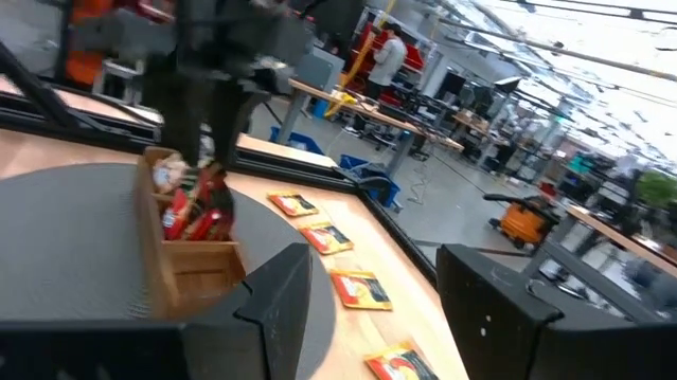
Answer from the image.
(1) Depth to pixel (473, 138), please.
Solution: 4.8 meters
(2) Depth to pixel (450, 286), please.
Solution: 0.1 meters
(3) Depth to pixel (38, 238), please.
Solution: 0.3 meters
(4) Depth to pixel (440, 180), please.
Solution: 4.4 meters
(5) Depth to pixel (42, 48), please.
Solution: 2.0 meters
